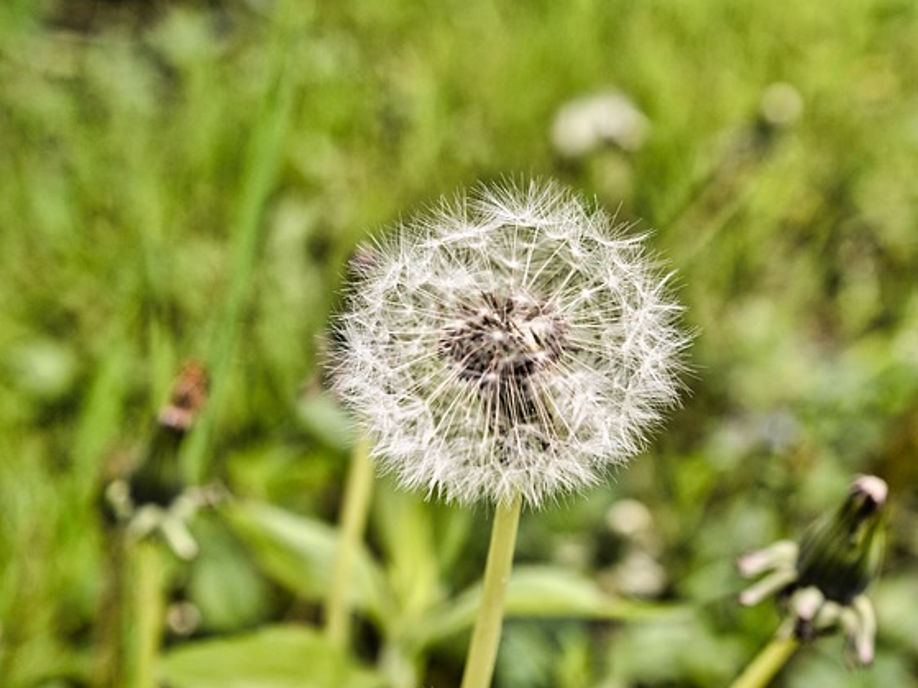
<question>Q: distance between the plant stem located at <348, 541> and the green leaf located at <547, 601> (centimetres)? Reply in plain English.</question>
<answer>The 3D distance between the plant stem located at <348, 541> and the green leaf located at <547, 601> comes to 3.3 centimetres.</answer>
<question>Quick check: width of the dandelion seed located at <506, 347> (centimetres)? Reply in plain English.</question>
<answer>The true width of the dandelion seed located at <506, 347> is 4.3 centimetres.</answer>
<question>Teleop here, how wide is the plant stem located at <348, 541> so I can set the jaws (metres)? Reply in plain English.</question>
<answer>Width-wise, the plant stem located at <348, 541> comes in at 0.004 metres.</answer>
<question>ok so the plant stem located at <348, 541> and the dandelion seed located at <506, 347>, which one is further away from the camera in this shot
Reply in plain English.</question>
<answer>Out of the plant stem located at <348, 541> and the dandelion seed located at <506, 347>, the one further from the camera is the plant stem.</answer>
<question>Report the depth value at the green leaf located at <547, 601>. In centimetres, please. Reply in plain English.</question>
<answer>The estimated depth of the green leaf located at <547, 601> from the camera is 29.3 centimetres.</answer>
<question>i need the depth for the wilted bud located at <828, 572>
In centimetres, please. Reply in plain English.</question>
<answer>Measured from the camera, the wilted bud located at <828, 572> is 25.8 centimetres away.</answer>
